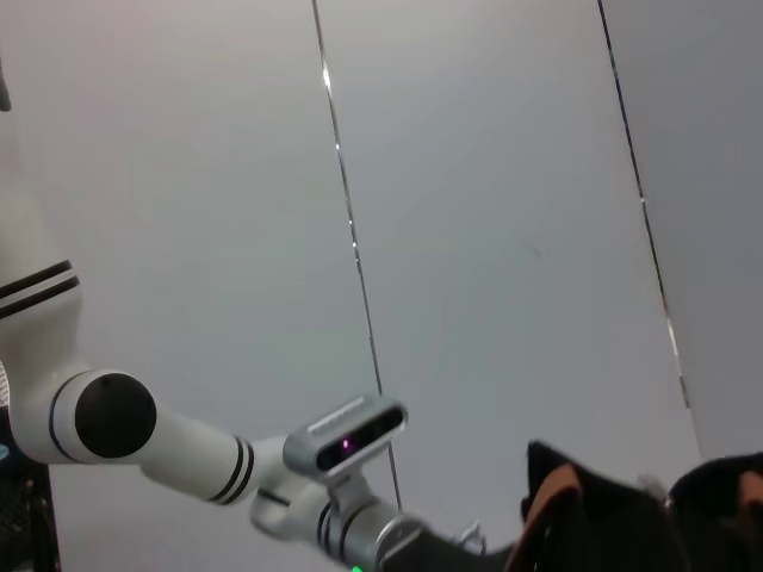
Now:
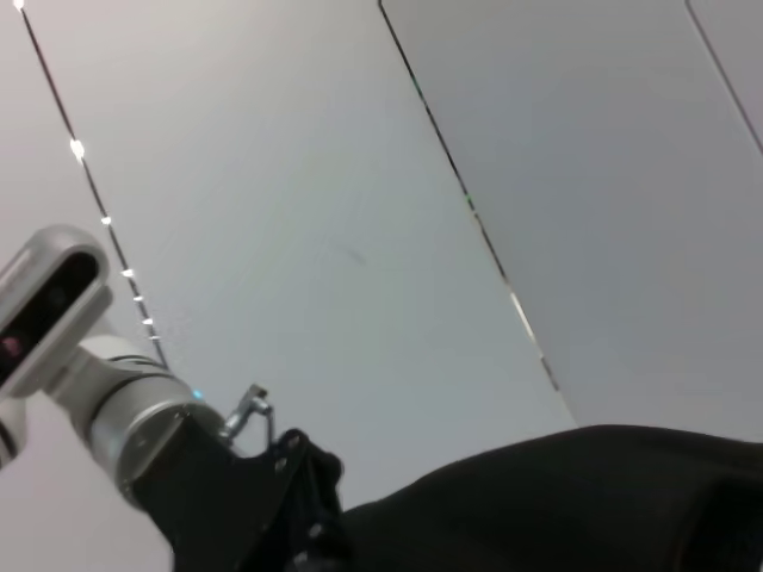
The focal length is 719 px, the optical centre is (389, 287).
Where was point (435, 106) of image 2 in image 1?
[635, 134]
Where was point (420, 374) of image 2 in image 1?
[568, 365]
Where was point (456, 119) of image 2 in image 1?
[653, 150]
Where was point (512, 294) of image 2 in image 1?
[665, 315]
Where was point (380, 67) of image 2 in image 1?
[593, 90]
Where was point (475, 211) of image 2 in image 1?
[649, 234]
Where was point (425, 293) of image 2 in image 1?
[588, 296]
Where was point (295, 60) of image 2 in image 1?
[521, 72]
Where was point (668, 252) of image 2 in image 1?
out of view
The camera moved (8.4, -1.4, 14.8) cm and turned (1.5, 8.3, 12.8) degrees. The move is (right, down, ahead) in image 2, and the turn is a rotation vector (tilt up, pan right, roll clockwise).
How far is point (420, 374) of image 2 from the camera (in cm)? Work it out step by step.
Same point in image 1: (568, 365)
Lens distortion: small
With the camera's turn undone = (568, 365) rotated by (-1.5, -8.3, -12.8) degrees = (476, 352)
Disparity in x = 476 - 420 = 56 px
Pixels from centre = 476 - 389 = 87 px
Depth = (focal length × move right - pixels from centre × move ahead) / disparity = (719 × 8.4 - 87 × 14.8) / 56 = (6039.6 - 1287.6) / 56 = 4752 / 56 = 84.9 cm
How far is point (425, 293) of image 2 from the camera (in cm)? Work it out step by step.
Same point in image 1: (588, 296)
Lens distortion: small
With the camera's turn undone = (588, 296) rotated by (-1.5, -8.3, -12.8) degrees = (479, 283)
Disparity in x = 479 - 425 = 54 px
Pixels from centre = 479 - 389 = 90 px
Depth = (focal length × move right - pixels from centre × move ahead) / disparity = (719 × 8.4 - 90 × 14.8) / 54 = (6039.6 - 1332) / 54 = 4707.6 / 54 = 87.2 cm
